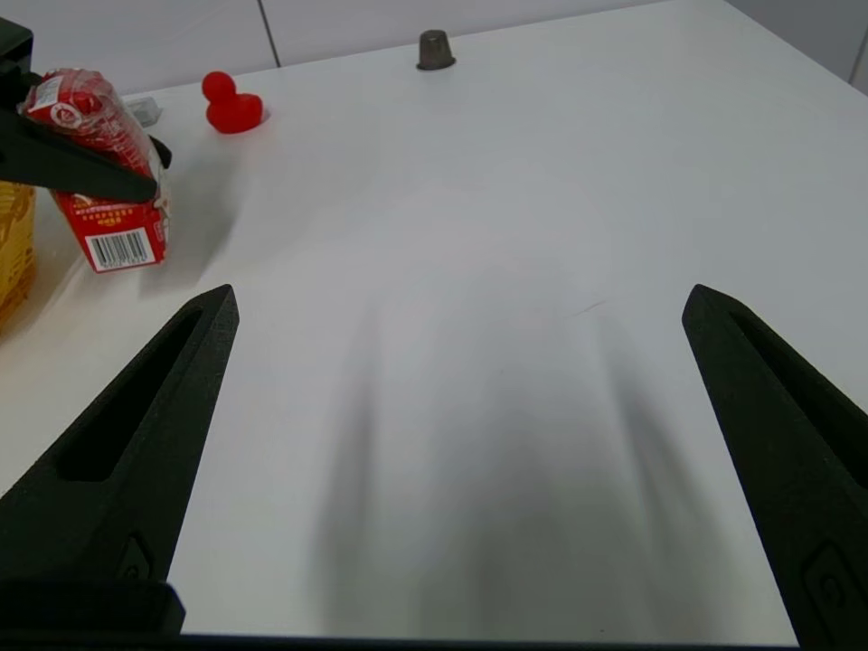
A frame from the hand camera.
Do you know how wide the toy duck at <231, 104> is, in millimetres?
roughly 42 millimetres

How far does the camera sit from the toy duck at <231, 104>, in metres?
roughly 0.471 metres

